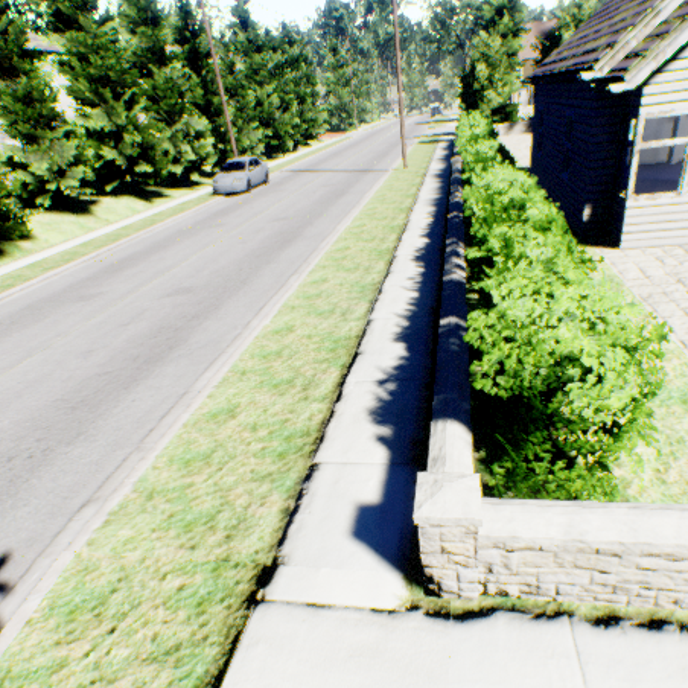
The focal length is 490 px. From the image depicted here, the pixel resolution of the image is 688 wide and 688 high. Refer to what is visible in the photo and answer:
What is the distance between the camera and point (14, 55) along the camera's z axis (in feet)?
65.9

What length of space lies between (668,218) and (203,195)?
24447 mm

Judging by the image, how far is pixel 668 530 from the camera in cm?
295

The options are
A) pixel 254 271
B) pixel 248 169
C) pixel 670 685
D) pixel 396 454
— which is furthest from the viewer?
pixel 248 169

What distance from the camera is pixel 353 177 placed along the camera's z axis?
28117 millimetres

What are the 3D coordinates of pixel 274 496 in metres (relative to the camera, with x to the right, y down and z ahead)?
(-0.69, 1.56, 4.79)

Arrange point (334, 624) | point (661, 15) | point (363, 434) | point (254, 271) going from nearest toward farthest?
1. point (334, 624)
2. point (363, 434)
3. point (661, 15)
4. point (254, 271)

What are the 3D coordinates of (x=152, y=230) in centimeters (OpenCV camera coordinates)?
(-792, -460, 2104)

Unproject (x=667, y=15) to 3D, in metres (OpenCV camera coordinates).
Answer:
(5.97, -5.98, 9.49)

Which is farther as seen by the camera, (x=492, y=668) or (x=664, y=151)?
(x=664, y=151)

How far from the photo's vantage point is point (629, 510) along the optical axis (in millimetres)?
3091

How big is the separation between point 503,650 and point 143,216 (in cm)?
2509

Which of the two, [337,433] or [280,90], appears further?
[280,90]

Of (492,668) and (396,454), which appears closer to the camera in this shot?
(492,668)

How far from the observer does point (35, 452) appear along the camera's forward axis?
638 cm

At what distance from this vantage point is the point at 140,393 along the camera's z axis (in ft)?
24.8

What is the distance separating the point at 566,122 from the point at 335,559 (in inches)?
534

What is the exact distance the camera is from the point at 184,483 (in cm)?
519

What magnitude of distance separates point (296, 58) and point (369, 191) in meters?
38.9

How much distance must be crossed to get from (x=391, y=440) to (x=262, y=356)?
10.6 feet

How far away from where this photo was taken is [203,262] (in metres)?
14.7

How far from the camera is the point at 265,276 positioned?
12.5 m

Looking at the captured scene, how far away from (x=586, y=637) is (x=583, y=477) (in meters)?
1.11
